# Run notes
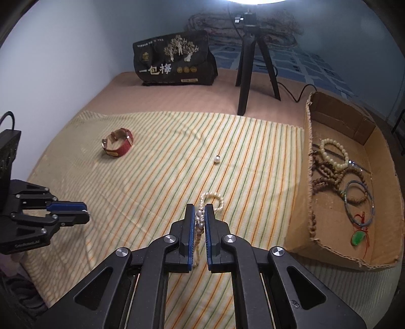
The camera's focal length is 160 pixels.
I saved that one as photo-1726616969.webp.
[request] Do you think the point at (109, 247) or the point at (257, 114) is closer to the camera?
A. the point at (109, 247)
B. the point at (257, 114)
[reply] A
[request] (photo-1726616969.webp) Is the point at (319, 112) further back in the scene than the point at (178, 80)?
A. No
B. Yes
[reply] A
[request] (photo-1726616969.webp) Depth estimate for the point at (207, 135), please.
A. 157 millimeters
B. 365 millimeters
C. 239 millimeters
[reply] C
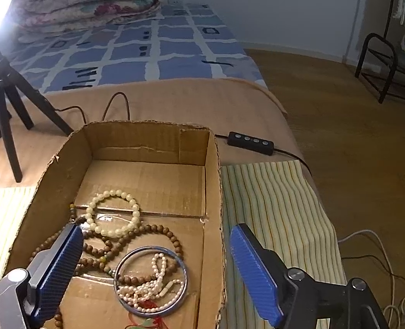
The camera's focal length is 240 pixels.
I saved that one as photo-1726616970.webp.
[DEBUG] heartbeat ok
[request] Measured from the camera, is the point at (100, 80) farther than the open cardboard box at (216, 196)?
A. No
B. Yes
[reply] B
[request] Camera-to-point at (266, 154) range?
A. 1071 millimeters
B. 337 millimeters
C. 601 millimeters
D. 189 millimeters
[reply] B
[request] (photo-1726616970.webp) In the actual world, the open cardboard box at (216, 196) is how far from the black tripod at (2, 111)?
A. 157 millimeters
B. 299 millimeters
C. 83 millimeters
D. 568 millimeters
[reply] B
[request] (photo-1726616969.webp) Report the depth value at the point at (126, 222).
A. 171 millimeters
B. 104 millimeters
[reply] A
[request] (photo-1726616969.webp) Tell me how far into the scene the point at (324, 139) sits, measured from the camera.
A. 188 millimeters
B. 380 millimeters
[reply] A
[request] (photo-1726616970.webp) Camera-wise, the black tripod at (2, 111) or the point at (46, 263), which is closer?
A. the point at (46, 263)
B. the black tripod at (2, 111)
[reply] A
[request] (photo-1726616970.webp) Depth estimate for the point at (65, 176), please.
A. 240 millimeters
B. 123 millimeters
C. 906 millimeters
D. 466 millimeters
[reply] A
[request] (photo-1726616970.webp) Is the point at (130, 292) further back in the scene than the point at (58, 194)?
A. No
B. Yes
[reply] A
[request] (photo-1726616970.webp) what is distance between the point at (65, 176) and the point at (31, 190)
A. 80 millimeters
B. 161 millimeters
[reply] A
